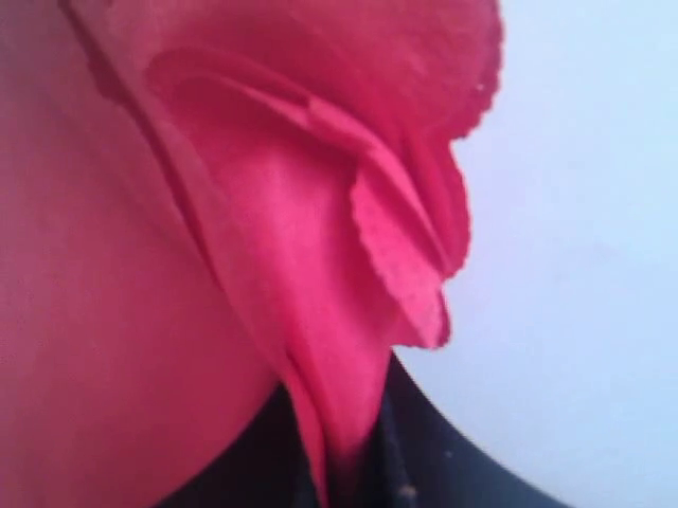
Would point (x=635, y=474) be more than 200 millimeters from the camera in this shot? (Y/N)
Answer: N
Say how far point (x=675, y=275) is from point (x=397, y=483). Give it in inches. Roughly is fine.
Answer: I'd say 3 inches.
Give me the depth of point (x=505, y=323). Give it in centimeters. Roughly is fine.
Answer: Around 11 centimeters.
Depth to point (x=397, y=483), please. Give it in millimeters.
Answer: The camera is 64 millimeters from point (x=397, y=483).
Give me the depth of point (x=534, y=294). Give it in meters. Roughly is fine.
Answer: Looks like 0.11 meters.
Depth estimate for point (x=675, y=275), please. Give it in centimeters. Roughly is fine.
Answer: Its depth is about 10 centimeters.
